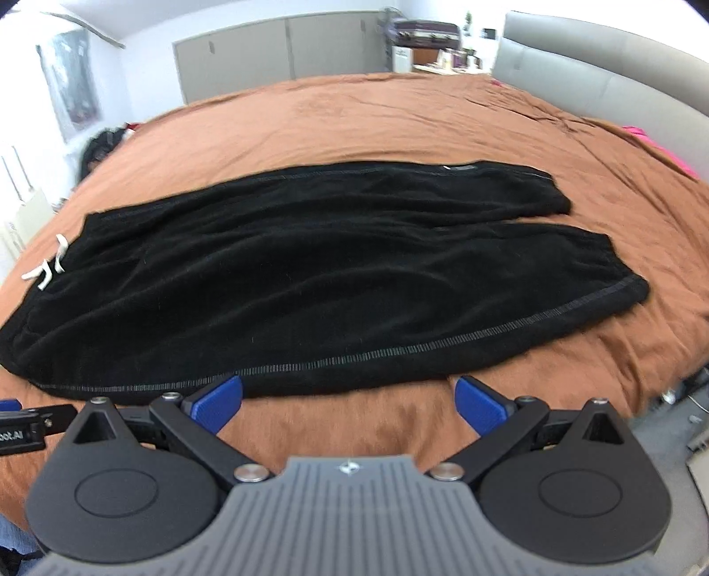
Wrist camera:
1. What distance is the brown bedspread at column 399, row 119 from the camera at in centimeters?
About 75.6 cm.
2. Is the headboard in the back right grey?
Yes, it's grey.
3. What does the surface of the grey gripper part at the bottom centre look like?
It has parallel raised ridges running along it.
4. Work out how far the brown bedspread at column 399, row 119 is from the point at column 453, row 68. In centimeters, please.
approx 155.4 cm
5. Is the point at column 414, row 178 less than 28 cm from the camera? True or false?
false
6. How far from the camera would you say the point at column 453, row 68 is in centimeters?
The point at column 453, row 68 sits about 173.4 cm away.
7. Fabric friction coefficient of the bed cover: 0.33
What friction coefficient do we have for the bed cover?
The bed cover's friction coefficient is 0.33.
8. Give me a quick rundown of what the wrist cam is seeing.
A black garment is laid out flat on a bed with a rust-orange cover, in front of a grey padded headboard. Two gripper fingers with blue pads reach in from the bottom of the frame. Pale cabinets and some items on a surface are visible in the background.
